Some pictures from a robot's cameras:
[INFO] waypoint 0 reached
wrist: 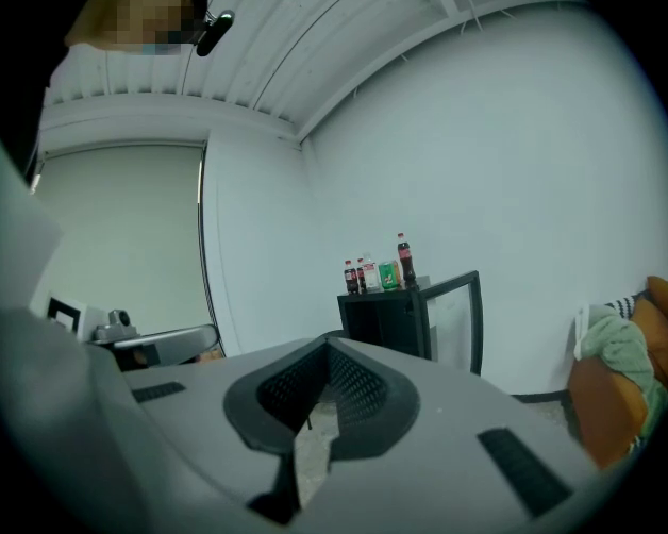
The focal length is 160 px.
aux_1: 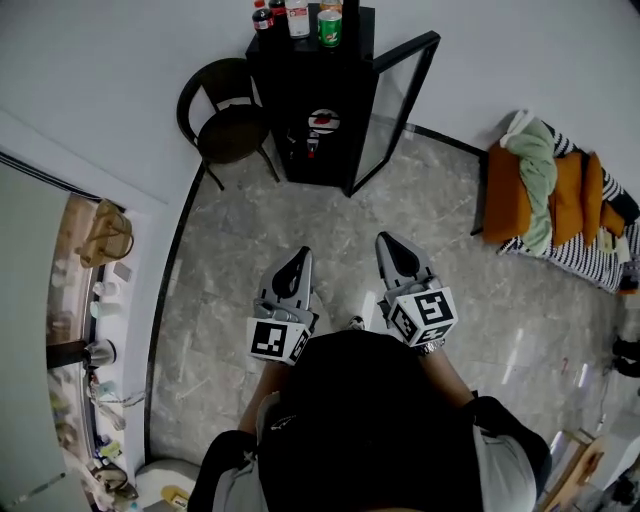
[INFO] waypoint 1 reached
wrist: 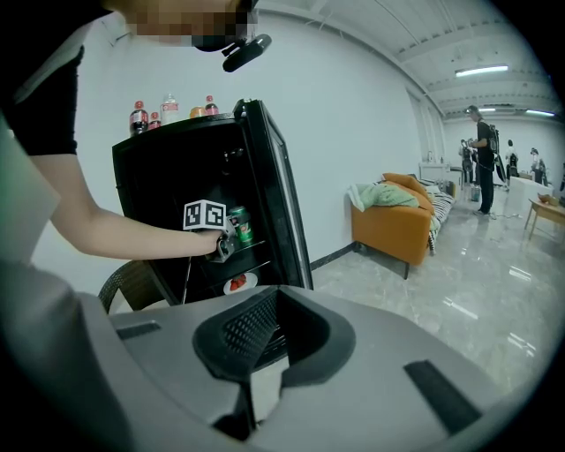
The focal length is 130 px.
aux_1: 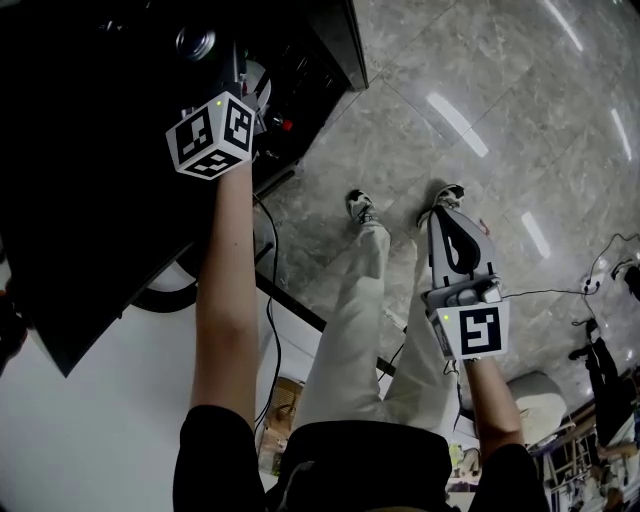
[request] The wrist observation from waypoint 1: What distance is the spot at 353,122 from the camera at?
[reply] 101.5 centimeters
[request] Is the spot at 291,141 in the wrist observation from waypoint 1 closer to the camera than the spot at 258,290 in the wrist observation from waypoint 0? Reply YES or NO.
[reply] YES
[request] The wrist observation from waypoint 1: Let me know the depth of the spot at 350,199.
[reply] 106.4 centimeters
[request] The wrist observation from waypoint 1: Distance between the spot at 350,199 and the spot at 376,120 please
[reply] 108.9 centimeters
